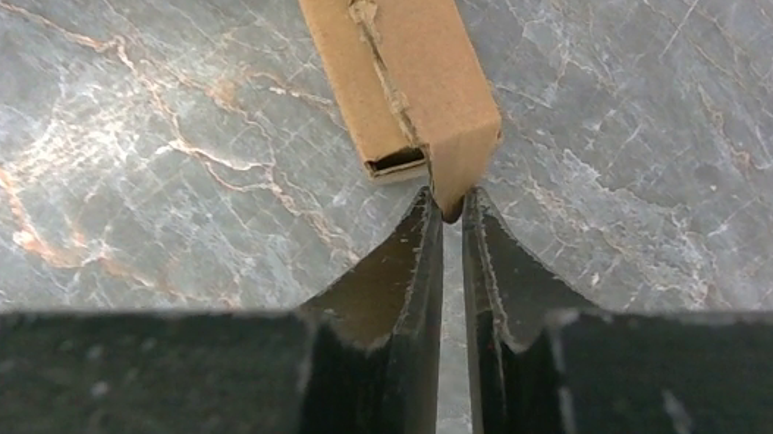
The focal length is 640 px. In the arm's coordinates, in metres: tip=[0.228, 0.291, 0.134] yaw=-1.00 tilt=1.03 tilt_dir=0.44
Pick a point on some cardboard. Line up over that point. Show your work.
Cardboard: at (417, 104)
Going straight down, the gripper lands at: (392, 203)
Offset right in the picture ≈ -0.011 m, ignoring height (the point only appears right of the landing spot because of the viewpoint)
Offset up in the picture ≈ 0.020 m
Picture right, in the arm's axes = (cos(yaw), sin(yaw)) = (cos(-1.00), sin(-1.00)) = (0.540, -0.841)
Picture up, in the arm's axes = (-sin(yaw), cos(yaw)) = (0.841, 0.540)
Move = offset right × picture right + offset up × picture up = -0.011 × (0.540, -0.841) + 0.020 × (0.841, 0.540) = (0.011, 0.020) m
Target = tip + move = (0.228, 0.291) + (0.011, 0.020) = (0.239, 0.311) m
Distance to move = √(0.011² + 0.020²) = 0.023 m
Lined up before moving (within 0.02 m)? 0.023 ≥ 0.02, so no
